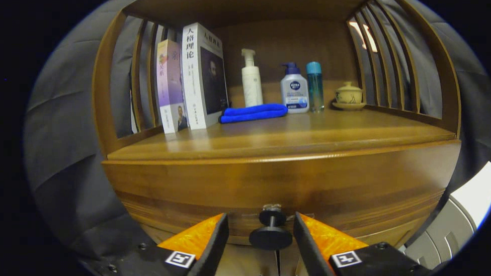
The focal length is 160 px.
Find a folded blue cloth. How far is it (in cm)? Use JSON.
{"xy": [254, 112], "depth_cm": 30.9}
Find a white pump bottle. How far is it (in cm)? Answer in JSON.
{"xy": [251, 78], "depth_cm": 33.8}
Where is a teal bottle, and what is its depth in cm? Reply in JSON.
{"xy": [314, 85], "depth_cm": 33.7}
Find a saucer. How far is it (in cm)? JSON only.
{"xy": [348, 106], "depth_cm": 34.2}
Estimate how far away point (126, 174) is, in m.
0.163
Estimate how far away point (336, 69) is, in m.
0.395
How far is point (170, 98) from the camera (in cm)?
26.9
